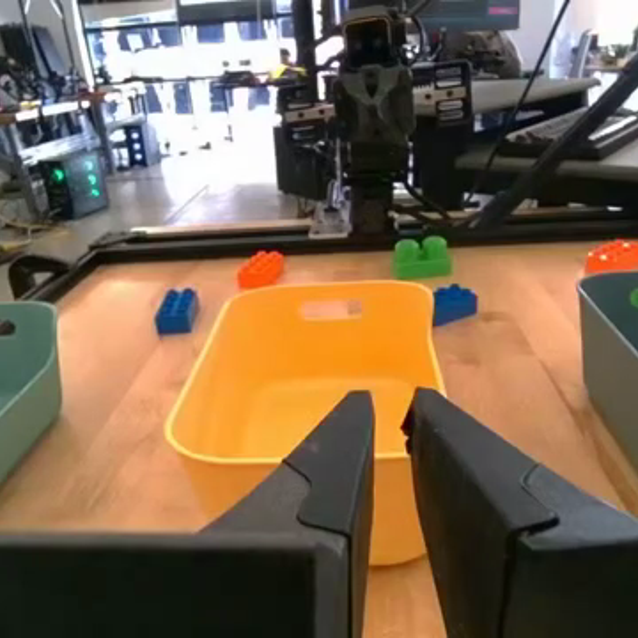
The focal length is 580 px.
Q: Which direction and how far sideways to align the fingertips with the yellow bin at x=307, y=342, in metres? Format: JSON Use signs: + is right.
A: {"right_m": -0.034}
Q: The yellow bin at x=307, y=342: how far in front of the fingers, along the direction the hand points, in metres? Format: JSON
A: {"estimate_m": 0.303}
